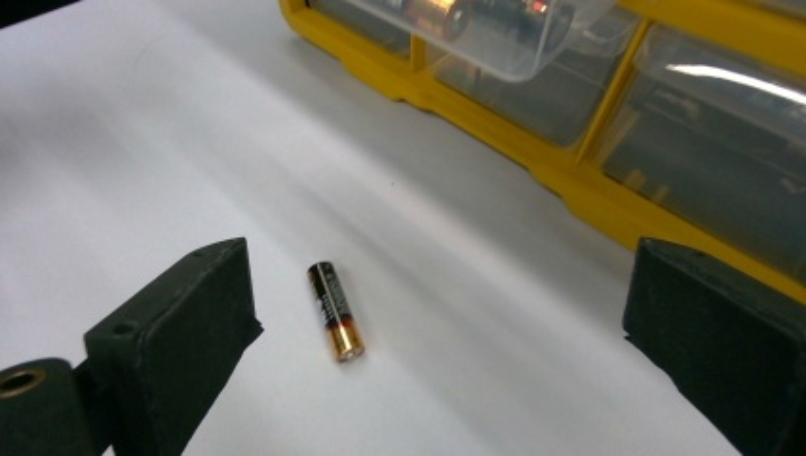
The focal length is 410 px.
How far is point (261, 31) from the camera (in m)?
0.348
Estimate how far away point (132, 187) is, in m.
0.256
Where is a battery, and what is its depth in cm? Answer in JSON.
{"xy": [331, 299], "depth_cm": 19.7}
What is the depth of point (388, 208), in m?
0.240
